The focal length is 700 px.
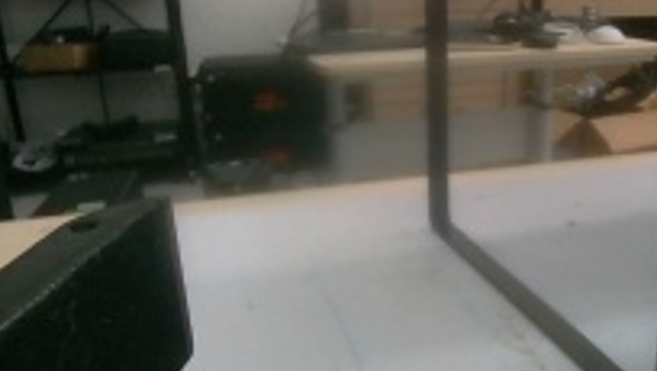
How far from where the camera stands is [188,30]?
3.075 meters

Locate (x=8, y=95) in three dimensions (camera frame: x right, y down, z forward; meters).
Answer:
(-1.275, -0.364, 3.118)

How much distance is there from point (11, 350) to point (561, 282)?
0.275 metres

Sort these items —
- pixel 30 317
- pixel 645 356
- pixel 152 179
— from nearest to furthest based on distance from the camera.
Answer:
1. pixel 30 317
2. pixel 645 356
3. pixel 152 179

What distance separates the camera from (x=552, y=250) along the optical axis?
34.0 cm

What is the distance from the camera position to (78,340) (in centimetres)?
7.4

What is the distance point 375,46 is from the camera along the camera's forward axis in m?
1.480

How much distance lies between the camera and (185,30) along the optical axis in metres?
3.074

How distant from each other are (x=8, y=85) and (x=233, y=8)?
3.113 feet

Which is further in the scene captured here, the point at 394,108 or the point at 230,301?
the point at 394,108

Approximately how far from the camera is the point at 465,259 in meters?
0.339

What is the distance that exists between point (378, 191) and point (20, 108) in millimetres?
3023

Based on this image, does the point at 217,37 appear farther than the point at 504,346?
Yes

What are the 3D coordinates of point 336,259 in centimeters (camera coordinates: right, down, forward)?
(0.5, 3.7, 35.4)

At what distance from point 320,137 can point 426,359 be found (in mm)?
1613

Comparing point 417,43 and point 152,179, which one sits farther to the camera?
point 152,179

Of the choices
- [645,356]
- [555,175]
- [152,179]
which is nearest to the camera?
[645,356]

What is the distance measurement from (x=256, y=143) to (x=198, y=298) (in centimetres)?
184.9

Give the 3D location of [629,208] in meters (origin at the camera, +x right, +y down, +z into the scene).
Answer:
(0.177, 0.013, 0.389)

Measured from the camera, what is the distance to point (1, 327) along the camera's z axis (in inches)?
2.55

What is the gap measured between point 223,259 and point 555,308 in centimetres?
16.7

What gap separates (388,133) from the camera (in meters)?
1.782

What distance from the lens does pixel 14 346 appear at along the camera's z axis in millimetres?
66
